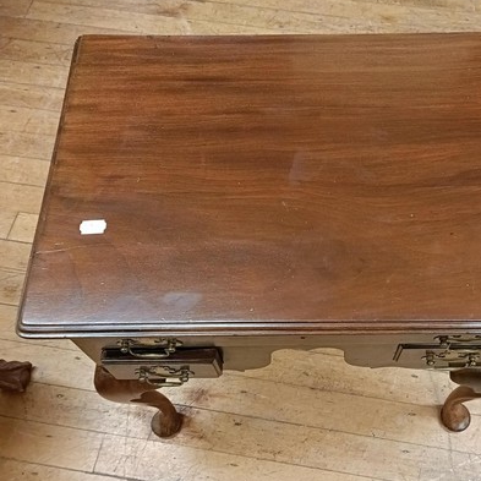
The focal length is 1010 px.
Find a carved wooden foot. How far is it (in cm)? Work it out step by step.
Location: (140, 397)
Endpoints: (96, 372), (180, 425)
Apparent size = √((180 − 96)² + (425 − 372)²) = 99 px
Physical size ≈ 15.6 cm
Distance = focal length × physical size ÷ apparent size = 1010 × 15.6 ÷ 99 = 159.2 cm
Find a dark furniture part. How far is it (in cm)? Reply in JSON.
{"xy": [307, 208], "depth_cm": 147.4}
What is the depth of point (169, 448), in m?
1.80
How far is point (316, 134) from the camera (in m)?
1.54
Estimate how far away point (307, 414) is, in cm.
183.8
